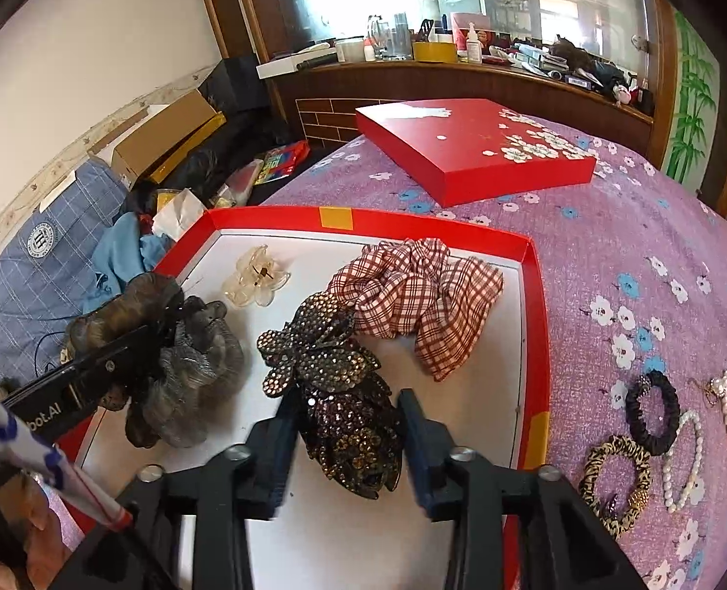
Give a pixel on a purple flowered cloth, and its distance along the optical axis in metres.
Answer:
(598, 235), 0.215 metres

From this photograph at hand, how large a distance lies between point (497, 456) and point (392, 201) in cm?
22.6

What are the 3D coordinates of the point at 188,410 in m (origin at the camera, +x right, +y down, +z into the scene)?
(-0.087, 0.057, 0.123)

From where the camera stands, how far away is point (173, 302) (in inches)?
5.89

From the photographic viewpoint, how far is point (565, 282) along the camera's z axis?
18.5cm

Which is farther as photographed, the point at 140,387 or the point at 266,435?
the point at 140,387

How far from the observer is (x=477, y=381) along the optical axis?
0.14 metres

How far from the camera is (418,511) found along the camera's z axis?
0.10 meters

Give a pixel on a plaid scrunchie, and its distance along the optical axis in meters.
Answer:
[417, 294], 0.144 meters

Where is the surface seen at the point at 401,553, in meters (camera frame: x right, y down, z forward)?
(0.018, 0.109, 0.092)

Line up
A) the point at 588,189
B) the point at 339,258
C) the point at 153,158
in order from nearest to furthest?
the point at 339,258, the point at 588,189, the point at 153,158

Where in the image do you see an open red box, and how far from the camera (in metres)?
(532,323), 0.148 metres

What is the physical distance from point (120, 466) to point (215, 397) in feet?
0.30

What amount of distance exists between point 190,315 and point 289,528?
0.12m

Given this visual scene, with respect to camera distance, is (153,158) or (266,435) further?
(153,158)

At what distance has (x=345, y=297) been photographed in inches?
5.57

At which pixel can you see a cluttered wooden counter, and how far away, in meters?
(451, 68), 0.527 meters

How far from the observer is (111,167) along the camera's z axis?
65.1cm

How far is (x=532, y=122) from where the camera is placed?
1.059 feet

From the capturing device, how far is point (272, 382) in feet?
0.32

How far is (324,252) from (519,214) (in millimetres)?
177

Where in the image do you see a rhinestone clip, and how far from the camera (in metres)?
(333, 372), 0.096 metres
